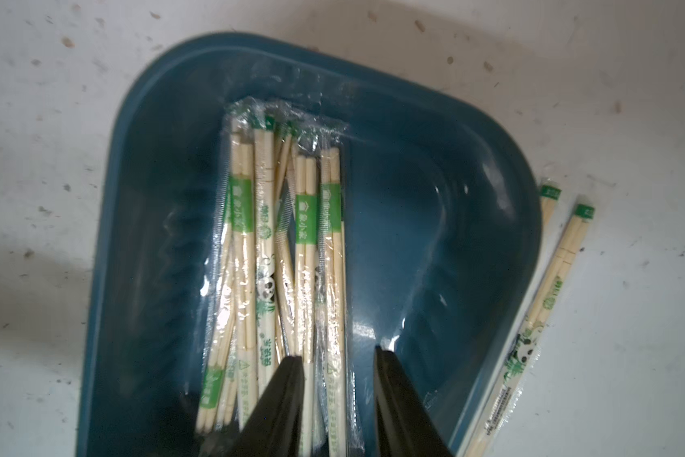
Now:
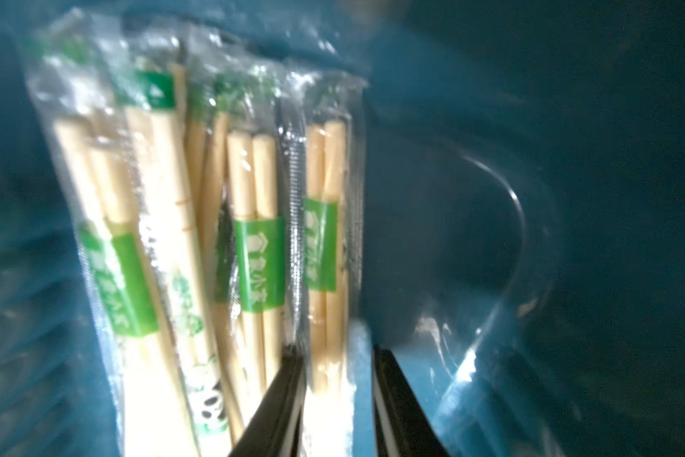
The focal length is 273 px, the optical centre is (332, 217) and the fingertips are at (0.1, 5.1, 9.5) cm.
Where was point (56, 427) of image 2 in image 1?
[177, 308]
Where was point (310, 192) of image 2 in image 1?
[326, 180]
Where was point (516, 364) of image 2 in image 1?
[440, 269]
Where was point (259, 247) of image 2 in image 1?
[304, 209]
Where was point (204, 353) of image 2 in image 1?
[269, 251]
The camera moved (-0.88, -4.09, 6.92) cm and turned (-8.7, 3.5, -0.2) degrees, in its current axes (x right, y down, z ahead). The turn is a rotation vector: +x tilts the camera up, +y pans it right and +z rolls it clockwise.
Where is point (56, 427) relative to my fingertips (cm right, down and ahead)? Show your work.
Same point in image 1: (177, 308)
Lens distortion: small
Corrected for the turn = (177, 308) rotated by (8.7, -3.5, 0.2) degrees = (160, 266)
Parallax in y = 266 - 427 = -161 px
Pixels from centre = 266 - 217 = 49 px
Depth = (focal length · move down - pixels from centre · move ahead) / parallax = (273 · (-4.09) - 49 · 6.92) / (-161) = (-1116.57 - 339.08) / (-161) = -1455.65 / (-161) = 9.0 cm
Right of the camera ≈ -9.1 cm
Down from the camera ≈ 6.4 cm
Offset = (right, down, depth) - fingertips = (-9.1, 6.4, 9.0) - (0.1, 5.1, 9.5) = (-9.2, 1.3, -0.5) cm
Would closing now pinch that exact spot? no
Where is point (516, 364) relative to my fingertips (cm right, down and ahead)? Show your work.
Same point in image 1: (440, 269)
Lens distortion: small
Corrected for the turn = (440, 269) rotated by (8.7, -3.5, 0.2) degrees = (419, 227)
Parallax in y = 227 - 364 = -137 px
Pixels from centre = 227 - 217 = 10 px
Depth = (focal length · move down - pixels from centre · move ahead) / parallax = (273 · (-4.09) - 10 · 6.92) / (-137) = (-1116.57 - 69.2) / (-137) = -1185.77 / (-137) = 8.7 cm
Right of the camera ≈ 5.9 cm
Down from the camera ≈ 4.4 cm
Offset = (right, down, depth) - fingertips = (5.9, 4.4, 8.7) - (0.1, 5.1, 9.5) = (5.8, -0.7, -0.8) cm
Would closing now pinch that exact spot? no
